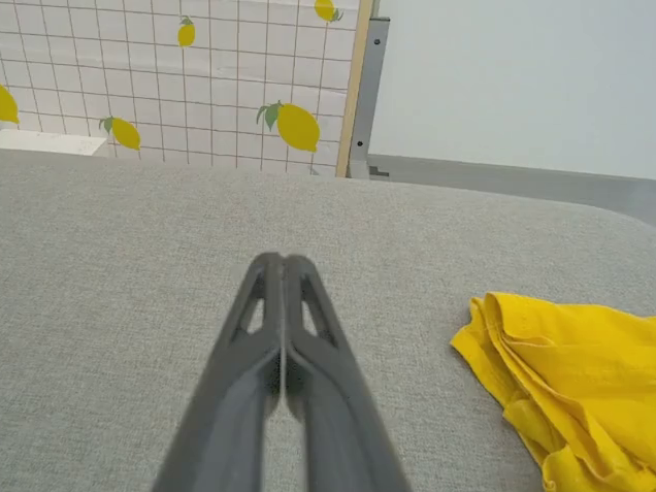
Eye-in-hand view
the garment located at x=635, y=413 z distance from camera:
25.2 cm
pixel x=498, y=190 z distance from camera:
122.3 cm
pixel x=588, y=473 z distance from camera:
22.3 cm
pixel x=440, y=0 z distance from camera:
97.6 cm
pixel x=428, y=445 z distance from camera:
25.1 cm
pixel x=150, y=133 z distance from camera:
95.0 cm
